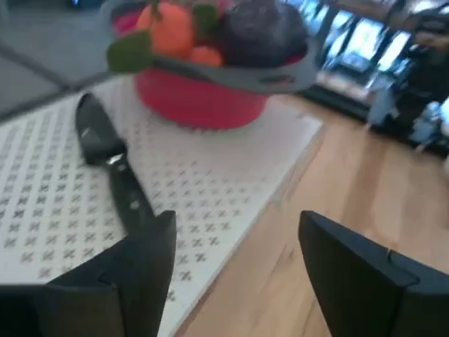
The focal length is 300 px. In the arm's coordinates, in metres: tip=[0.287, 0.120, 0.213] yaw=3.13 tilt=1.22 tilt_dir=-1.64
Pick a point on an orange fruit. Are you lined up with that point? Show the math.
Orange fruit: pixel (171, 27)
Going straight down, the gripper lands at: (209, 327)
Gap right in the image ≈ -0.046 m
Gap up in the image ≈ 0.163 m
Image right, in the arm's axes = (cos(yaw), sin(yaw)) = (cos(3.13), sin(3.13)) = (-1.000, 0.012)
Image up, in the arm's axes = (-sin(yaw), cos(yaw)) = (-0.012, -1.000)
Move = gap right × image right + gap up × image up = -0.046 × (-1.000, 0.012) + 0.163 × (-0.012, -1.000) = (0.044, -0.164) m
Goal = tip + move = (0.287, 0.120) + (0.044, -0.164) = (0.331, -0.044) m
Distance to move = √(0.044² + (-0.164)²) = 0.170 m
Lined up (within 0.02 m)? 0.170 ≥ 0.02, so no
